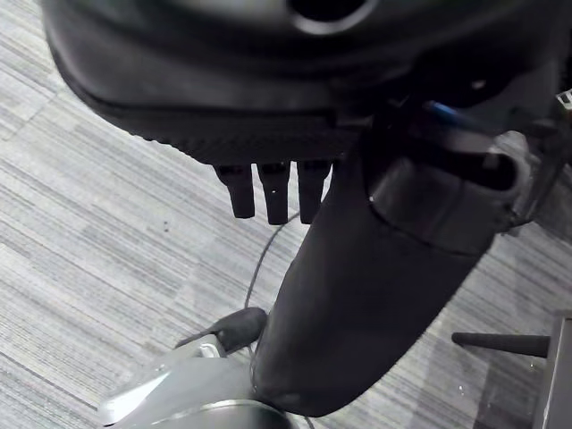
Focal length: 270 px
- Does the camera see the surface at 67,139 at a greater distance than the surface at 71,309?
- yes
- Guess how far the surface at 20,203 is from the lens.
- about 57.3 centimetres
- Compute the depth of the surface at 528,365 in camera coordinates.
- about 69.3 centimetres
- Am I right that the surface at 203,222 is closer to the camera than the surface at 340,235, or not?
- no
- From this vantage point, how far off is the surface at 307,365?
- about 9.9 centimetres
